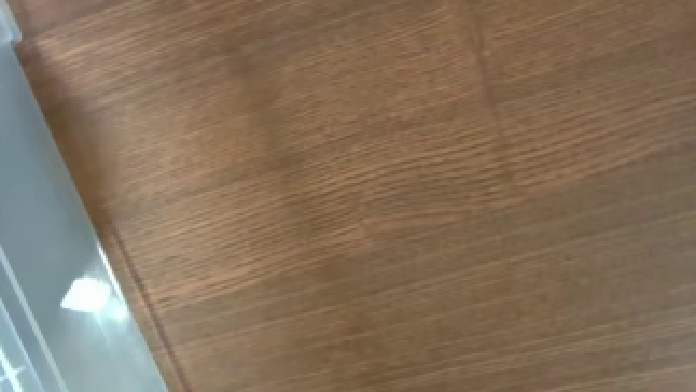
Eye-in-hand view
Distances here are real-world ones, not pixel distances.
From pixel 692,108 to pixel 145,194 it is 26.6 centimeters.
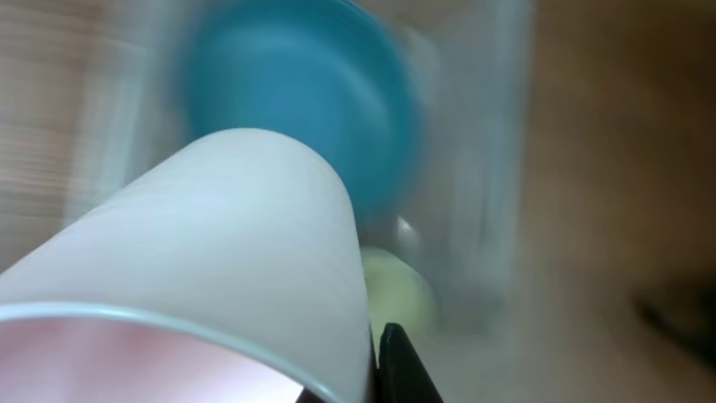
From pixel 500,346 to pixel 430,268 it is 11.7 centimeters.
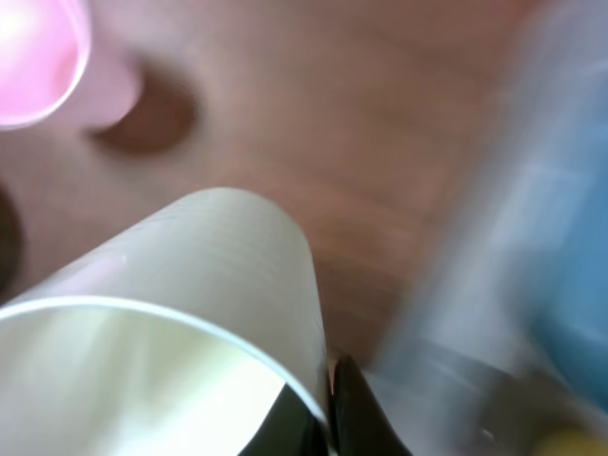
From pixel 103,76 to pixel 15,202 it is 9.9 centimeters.
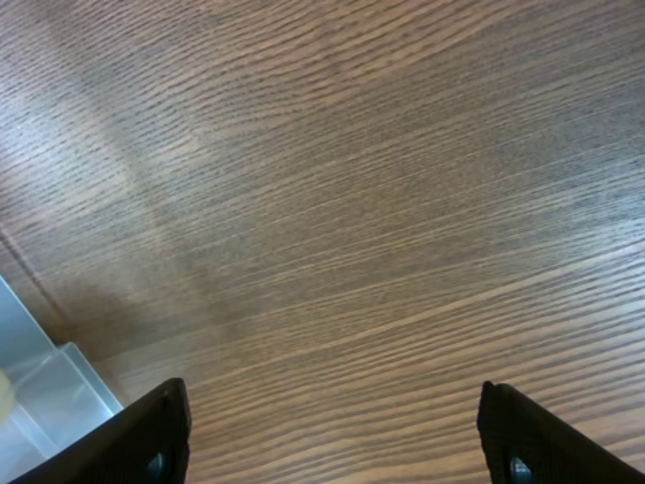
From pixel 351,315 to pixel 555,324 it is 11.0 centimeters.
